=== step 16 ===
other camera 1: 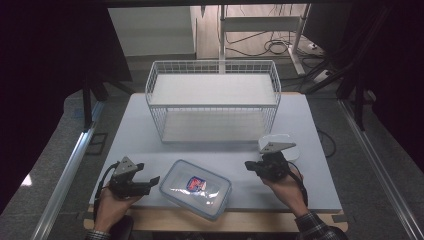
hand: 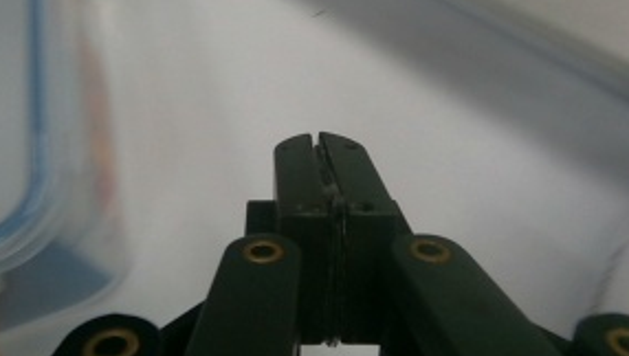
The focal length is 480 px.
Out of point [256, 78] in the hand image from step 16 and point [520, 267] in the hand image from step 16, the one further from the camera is point [256, 78] in the hand image from step 16.
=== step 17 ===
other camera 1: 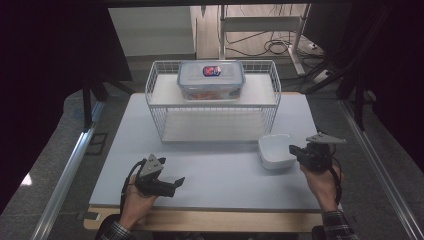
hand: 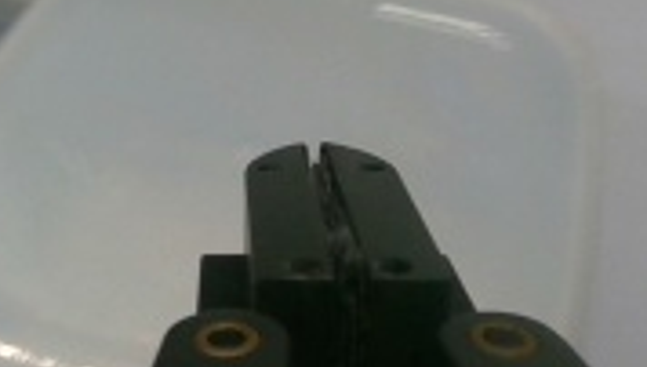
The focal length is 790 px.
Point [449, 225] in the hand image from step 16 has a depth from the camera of 17.7 centimetres.
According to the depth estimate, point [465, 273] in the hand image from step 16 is 7.0 centimetres from the camera.
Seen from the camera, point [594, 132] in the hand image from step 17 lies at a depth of 23.2 centimetres.
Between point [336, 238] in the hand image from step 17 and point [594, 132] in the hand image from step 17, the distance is 15.8 centimetres.
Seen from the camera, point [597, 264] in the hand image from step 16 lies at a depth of 16.6 centimetres.
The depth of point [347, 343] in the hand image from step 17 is 8.4 centimetres.
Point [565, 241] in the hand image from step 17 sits 21.2 centimetres from the camera.
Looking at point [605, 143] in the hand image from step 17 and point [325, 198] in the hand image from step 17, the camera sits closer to point [325, 198] in the hand image from step 17.
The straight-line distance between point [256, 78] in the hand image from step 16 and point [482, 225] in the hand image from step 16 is 11.5 centimetres.
